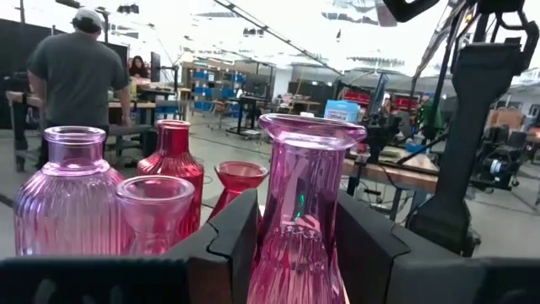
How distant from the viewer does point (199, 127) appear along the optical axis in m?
5.833

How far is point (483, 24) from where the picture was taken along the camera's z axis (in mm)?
375

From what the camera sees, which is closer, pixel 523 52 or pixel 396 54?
pixel 523 52

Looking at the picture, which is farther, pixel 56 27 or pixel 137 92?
pixel 56 27

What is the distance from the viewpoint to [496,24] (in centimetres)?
36.5

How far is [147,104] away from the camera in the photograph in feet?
10.580

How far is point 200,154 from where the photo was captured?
165.95 inches

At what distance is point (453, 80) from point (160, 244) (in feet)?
1.486

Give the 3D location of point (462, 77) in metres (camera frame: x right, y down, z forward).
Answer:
(0.281, -0.113, 0.398)

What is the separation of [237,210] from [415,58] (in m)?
6.036

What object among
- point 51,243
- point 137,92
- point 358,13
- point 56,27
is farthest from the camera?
point 358,13

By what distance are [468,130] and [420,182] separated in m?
1.050

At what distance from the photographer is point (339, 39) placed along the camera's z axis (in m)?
5.210

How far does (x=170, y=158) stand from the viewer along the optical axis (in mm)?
243

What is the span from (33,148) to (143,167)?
3475mm

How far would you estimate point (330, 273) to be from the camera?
9.1 centimetres

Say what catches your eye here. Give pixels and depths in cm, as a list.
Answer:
- pink vase [300,210]: 9.0 cm

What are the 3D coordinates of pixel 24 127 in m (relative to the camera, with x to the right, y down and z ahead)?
(-2.477, -0.272, 2.705)
